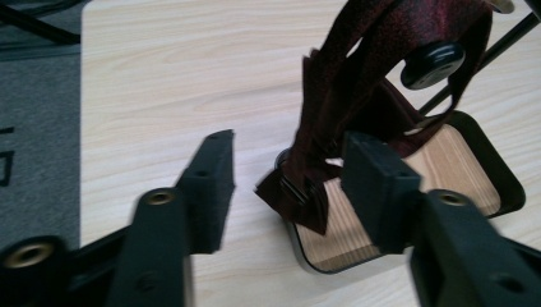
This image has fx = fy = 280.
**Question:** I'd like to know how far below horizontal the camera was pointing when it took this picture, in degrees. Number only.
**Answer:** 64

